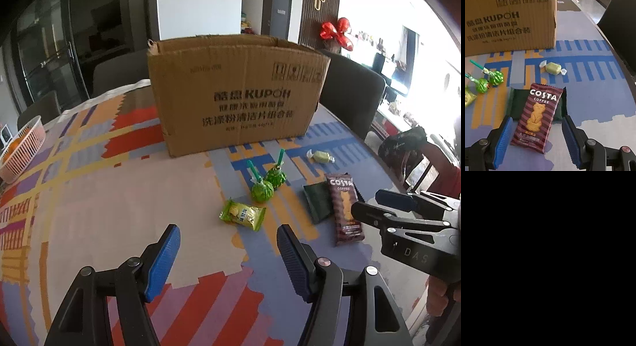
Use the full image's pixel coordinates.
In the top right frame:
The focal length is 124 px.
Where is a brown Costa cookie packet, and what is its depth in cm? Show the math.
Position in the image: (536, 117)
Endpoints: (522, 112), (551, 121)
Size in the image = sqrt((551 - 522)**2 + (121 - 112)**2) = 30 px
True size ~ 3.9 cm
Distance = focal length * true size / size in the image = 124 * 3.9 / 30 = 16.1 cm
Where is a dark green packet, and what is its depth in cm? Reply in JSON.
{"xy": [517, 103], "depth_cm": 17.9}
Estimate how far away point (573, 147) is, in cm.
7.8
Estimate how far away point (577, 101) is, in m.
0.182
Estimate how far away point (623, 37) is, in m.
0.498
